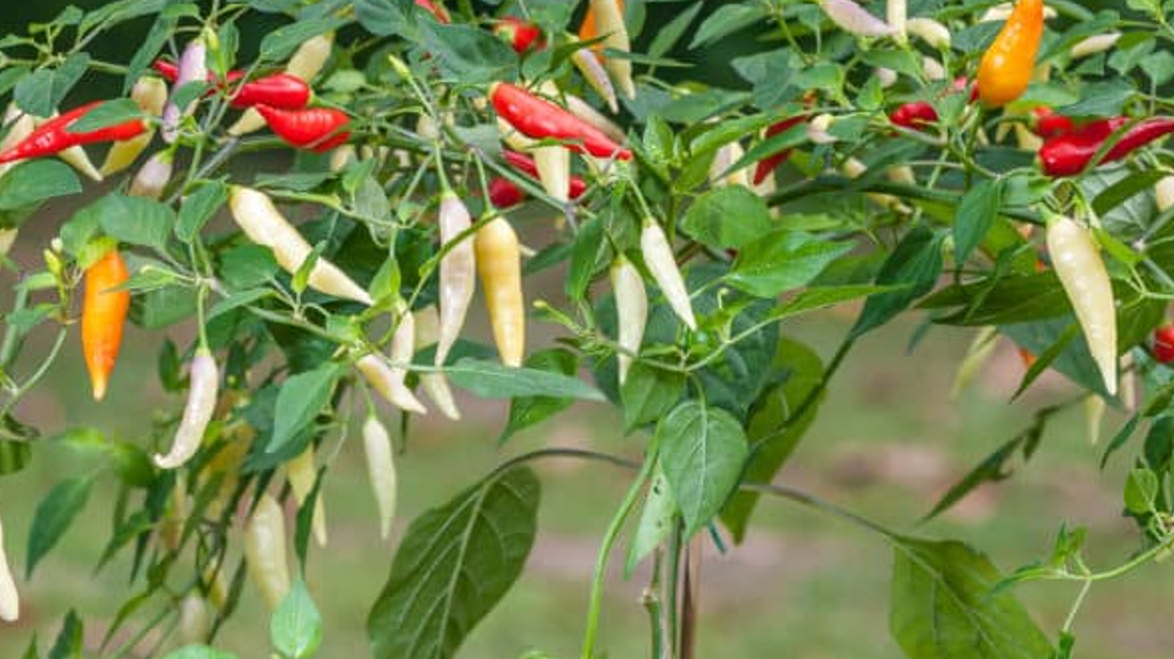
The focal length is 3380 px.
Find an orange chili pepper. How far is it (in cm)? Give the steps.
Location: (103, 317)
Opposite edges: (97, 397), (113, 247)
Size in pixels = √((113 - 97)² + (397 - 247)²) = 151 px
Actual size ≈ 3.9 cm
Distance from the camera = focal length × actual size / size in pixels = 3380 × 3.9 / 151 = 87.3 cm
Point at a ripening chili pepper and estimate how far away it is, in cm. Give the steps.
Location: (1086, 291)
Opposite edges: (1062, 215), (1114, 393)
Size in pixels = √((1114 - 1062)² + (393 - 215)²) = 185 px
Actual size ≈ 4.6 cm
Distance from the camera = focal length × actual size / size in pixels = 3380 × 4.6 / 185 = 84.0 cm
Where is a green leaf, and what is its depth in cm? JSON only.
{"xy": [449, 579], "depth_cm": 104.6}
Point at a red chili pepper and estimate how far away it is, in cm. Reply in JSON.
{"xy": [1094, 137], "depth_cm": 91.4}
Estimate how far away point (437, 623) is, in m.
1.044
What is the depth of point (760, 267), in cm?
84.8
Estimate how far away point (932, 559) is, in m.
1.054
